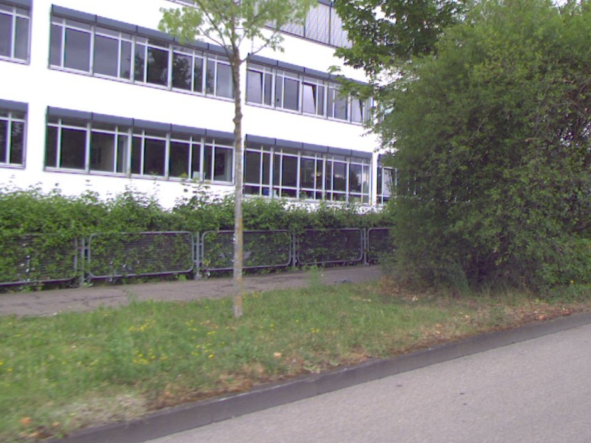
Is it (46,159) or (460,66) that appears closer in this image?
(460,66)

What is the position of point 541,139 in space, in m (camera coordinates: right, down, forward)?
(3.31, -1.06, 8.35)

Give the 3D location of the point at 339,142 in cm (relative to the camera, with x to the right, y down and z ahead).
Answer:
(229, -396, 3233)

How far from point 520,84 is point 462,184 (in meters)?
1.53

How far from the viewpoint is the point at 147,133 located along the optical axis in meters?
27.7

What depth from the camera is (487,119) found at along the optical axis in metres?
8.54

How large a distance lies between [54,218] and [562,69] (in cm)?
843

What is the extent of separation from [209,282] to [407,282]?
358 centimetres

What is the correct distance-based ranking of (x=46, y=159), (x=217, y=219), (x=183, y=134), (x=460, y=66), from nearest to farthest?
(x=460, y=66) < (x=217, y=219) < (x=46, y=159) < (x=183, y=134)

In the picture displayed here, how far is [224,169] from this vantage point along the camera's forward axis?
2931 cm

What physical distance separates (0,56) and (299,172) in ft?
65.2

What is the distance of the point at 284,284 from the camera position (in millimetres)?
11122

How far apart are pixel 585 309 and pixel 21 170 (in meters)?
19.8

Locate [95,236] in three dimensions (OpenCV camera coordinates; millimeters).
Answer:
(-3595, 260, 11205)

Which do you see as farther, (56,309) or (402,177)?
(402,177)

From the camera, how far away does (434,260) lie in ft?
30.0

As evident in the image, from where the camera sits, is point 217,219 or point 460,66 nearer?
point 460,66

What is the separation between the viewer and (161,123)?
25.6m

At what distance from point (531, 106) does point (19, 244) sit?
8227 millimetres

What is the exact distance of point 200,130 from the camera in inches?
1052

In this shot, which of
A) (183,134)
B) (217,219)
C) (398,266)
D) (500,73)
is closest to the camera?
(500,73)

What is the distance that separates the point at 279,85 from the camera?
34633mm

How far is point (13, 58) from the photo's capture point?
22121mm
